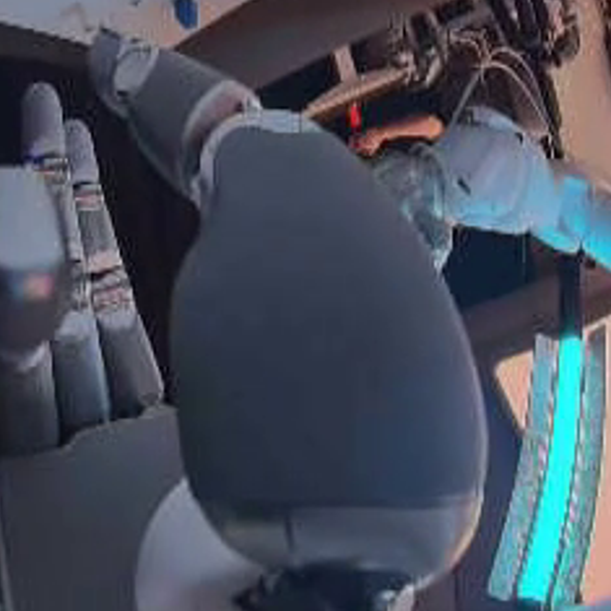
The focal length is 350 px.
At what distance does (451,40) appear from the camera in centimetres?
120.4

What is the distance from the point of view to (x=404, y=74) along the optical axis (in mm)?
1488

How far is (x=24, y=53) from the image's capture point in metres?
0.180

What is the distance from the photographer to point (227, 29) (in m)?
0.344
